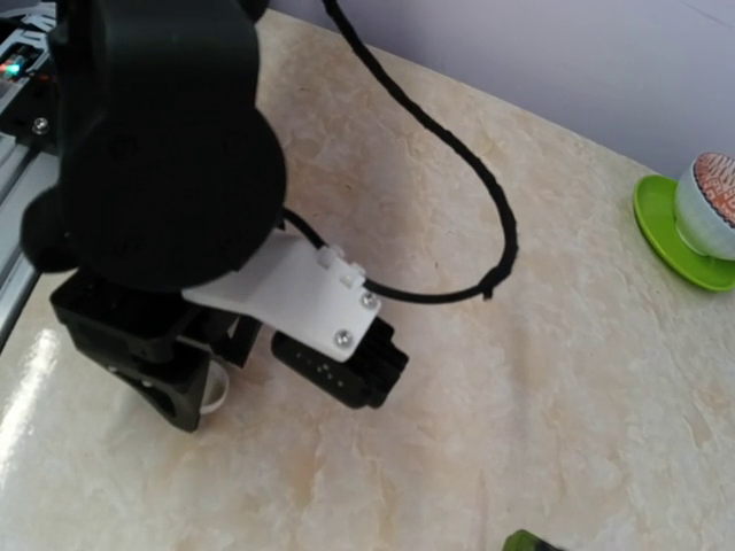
Input: If I drew a straight line from the point at 364,440 to the point at 542,374, how long would it be in cm? Tell me briefly.
Output: Straight line: 15 cm.
Input: If I drew a straight line from the point at 142,185 to the point at 721,156, how long would it be in cm? Tell me briefly.
Output: Straight line: 63 cm.
Input: If I drew a straight line from the point at 200,457 to the point at 308,454, how long would it be in cm? Tell me briefly.
Output: Straight line: 6 cm.
Input: The point at 308,454 — depth in cm? Tell me briefly.
Output: Somewhere near 33 cm.
